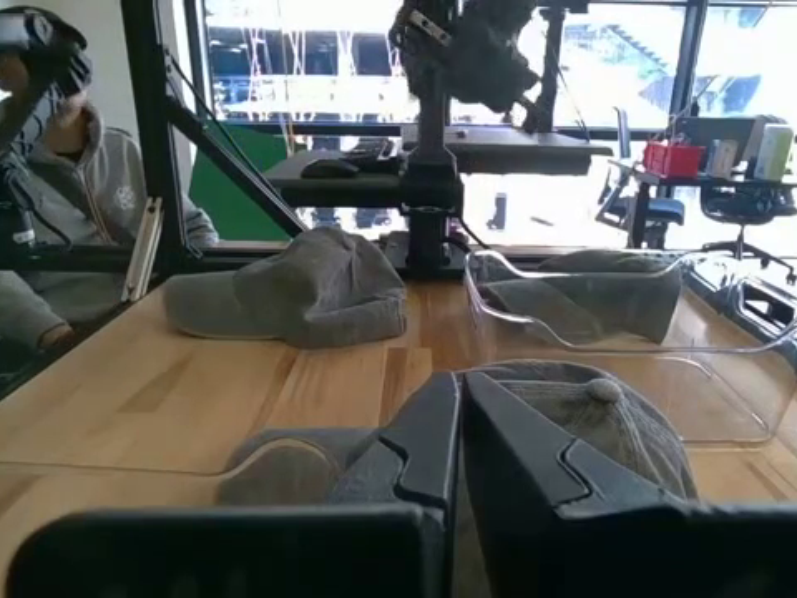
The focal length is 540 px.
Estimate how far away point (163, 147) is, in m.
0.703
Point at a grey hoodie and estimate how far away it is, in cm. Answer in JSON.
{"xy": [93, 191], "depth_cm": 139.8}
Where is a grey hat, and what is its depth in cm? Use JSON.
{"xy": [314, 298], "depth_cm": 55.9}
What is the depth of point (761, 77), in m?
3.275
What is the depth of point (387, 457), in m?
0.068
